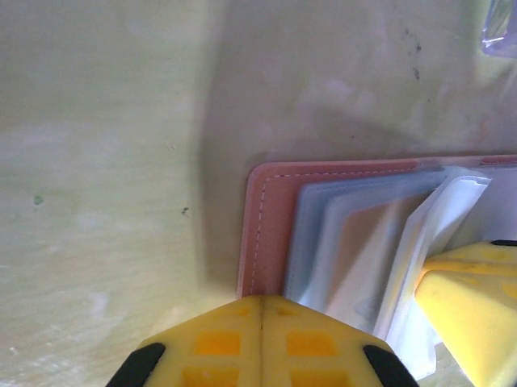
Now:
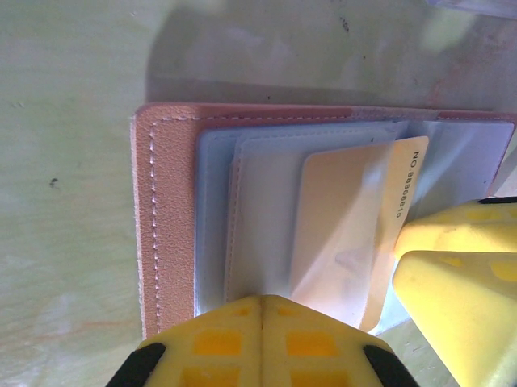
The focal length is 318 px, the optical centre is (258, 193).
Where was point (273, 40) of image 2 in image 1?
[361, 89]
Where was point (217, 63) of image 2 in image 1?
[318, 109]
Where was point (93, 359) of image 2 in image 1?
hidden
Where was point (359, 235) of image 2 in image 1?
[416, 257]
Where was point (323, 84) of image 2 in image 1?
[395, 124]
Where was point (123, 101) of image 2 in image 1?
[246, 142]
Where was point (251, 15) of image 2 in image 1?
[347, 70]
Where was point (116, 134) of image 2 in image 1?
[236, 170]
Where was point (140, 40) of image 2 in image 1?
[264, 93]
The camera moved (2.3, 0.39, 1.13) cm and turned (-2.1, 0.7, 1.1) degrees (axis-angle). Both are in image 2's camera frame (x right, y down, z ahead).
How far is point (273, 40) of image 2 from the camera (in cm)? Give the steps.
Match in image 1: (361, 89)
Lens distortion: small
Without the rotation = (361, 89) rotated by (2.1, -0.7, -1.1) degrees = (356, 74)
Shift in x = 356 - 273 = 83 px
Pixels from centre = 356 - 258 = 98 px
Depth = (focal length * move right - pixels from centre * move ahead) / shift = (318 * 2.3 - 98 * 1.13) / 83 = (731.4 - 110.74) / 83 = 620.66 / 83 = 7.5 cm
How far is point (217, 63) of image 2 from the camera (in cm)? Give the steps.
Match in image 1: (318, 109)
Lens distortion: small
Without the rotation = (318, 109) rotated by (2.1, -0.7, -1.1) degrees = (313, 95)
Shift in x = 313 - 217 = 96 px
Pixels from centre = 313 - 258 = 55 px
Depth = (focal length * move right - pixels from centre * move ahead) / shift = (318 * 2.3 - 55 * 1.13) / 96 = (731.4 - 62.15) / 96 = 669.25 / 96 = 7.0 cm
